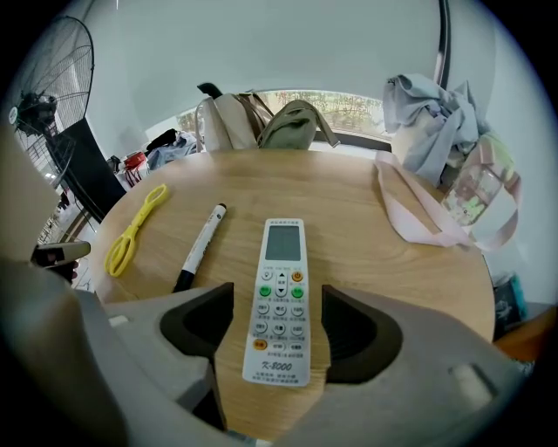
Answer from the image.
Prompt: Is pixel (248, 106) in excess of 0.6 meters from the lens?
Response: No

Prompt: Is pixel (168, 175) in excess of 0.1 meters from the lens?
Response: Yes

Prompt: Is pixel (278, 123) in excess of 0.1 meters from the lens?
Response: Yes

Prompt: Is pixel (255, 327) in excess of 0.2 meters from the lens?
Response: No

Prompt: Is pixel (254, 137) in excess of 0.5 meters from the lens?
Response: No

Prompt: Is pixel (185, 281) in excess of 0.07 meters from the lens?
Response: Yes

